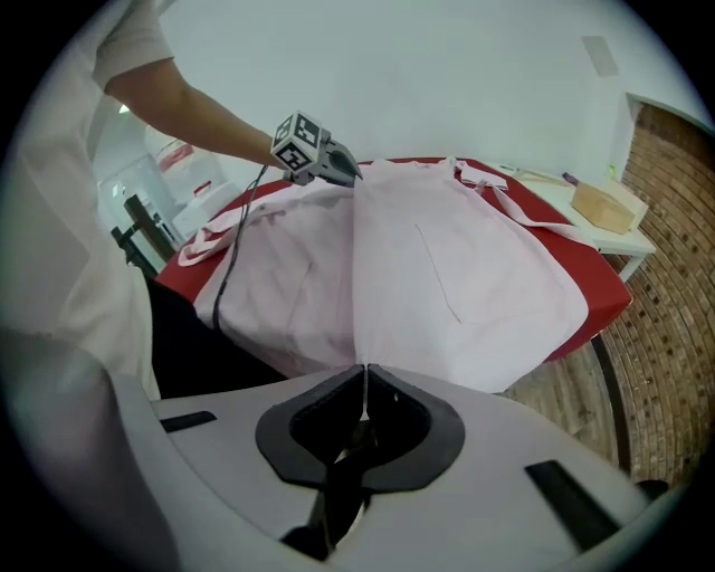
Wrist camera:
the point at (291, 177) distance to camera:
31.8 centimeters
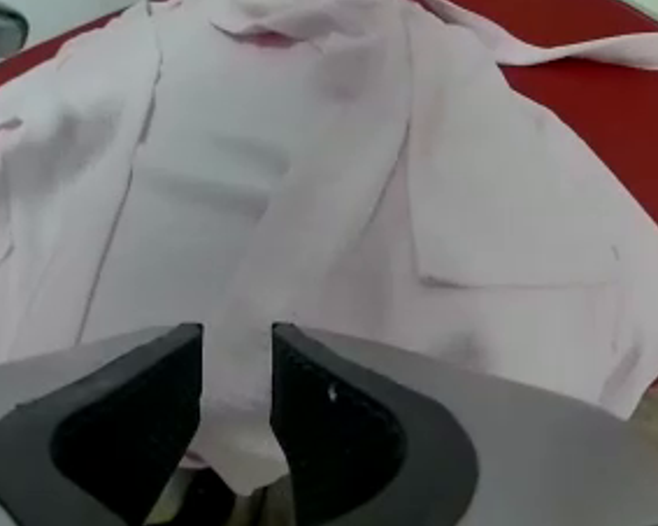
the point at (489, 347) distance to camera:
13.3 centimeters
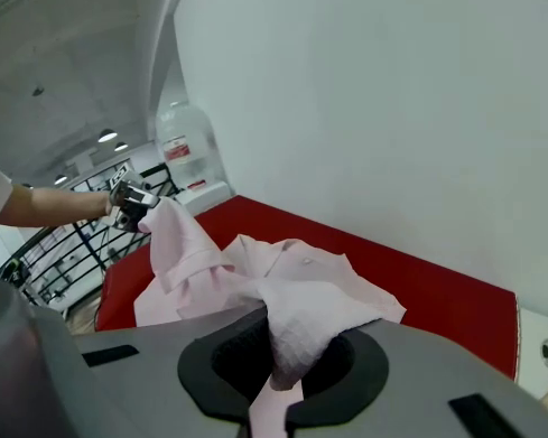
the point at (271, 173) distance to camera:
64.8 centimeters
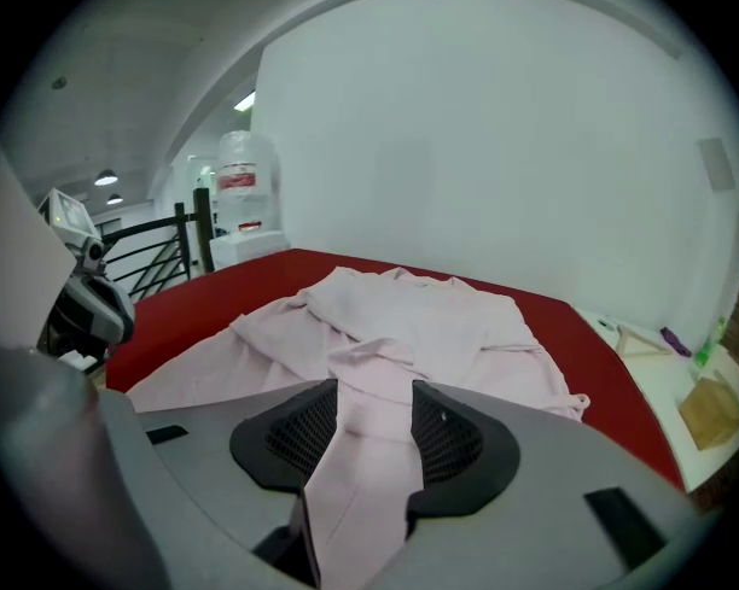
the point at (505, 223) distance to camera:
47.0 centimeters
